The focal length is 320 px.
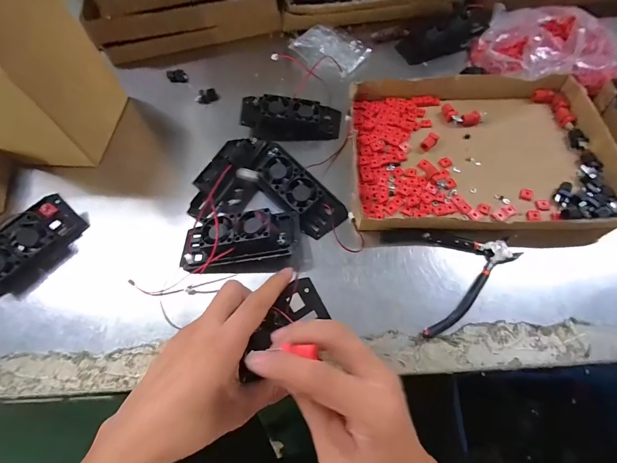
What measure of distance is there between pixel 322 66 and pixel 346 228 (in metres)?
0.292

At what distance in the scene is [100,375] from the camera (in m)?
0.327

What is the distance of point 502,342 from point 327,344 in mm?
219

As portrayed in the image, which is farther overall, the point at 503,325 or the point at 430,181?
the point at 430,181

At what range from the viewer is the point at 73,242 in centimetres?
39.9

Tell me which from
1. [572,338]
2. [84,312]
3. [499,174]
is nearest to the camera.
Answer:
[572,338]

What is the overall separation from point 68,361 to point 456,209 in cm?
45.6

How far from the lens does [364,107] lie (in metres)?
0.470

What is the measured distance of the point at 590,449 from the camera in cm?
71.6

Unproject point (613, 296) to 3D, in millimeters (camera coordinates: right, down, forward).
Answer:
(317, 67, 338)

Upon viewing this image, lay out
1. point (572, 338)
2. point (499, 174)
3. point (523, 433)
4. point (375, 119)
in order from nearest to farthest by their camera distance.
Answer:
point (572, 338), point (499, 174), point (375, 119), point (523, 433)

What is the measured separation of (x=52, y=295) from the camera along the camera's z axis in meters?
0.373

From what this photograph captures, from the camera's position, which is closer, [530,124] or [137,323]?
[137,323]

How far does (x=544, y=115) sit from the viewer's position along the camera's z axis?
0.455 meters

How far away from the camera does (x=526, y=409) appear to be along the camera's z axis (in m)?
0.753

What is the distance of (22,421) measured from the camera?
3.413ft

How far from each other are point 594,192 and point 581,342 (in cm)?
17.6

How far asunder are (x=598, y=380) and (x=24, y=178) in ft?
3.842

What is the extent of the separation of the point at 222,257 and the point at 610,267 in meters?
0.434

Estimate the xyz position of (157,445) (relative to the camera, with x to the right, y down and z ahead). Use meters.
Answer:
(-0.094, 0.133, 0.201)

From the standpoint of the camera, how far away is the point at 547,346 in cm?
32.1

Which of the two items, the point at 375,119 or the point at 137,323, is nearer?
the point at 137,323

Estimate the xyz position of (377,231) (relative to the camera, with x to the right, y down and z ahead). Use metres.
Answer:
(0.082, 0.000, 0.387)
